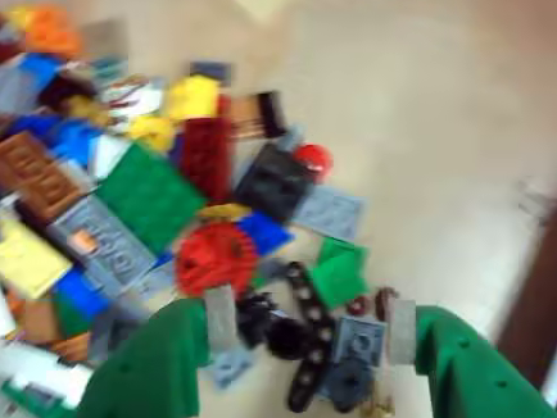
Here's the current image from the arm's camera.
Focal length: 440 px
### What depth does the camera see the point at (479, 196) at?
23.7 centimeters

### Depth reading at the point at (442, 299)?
22.9 centimeters

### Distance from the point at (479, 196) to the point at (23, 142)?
22.6 centimeters

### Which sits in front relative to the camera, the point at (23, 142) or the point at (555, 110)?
The point at (23, 142)

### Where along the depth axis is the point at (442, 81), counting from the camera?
25.0 centimeters

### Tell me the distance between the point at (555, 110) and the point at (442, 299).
12.7 centimeters

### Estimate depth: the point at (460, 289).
22.9 centimeters

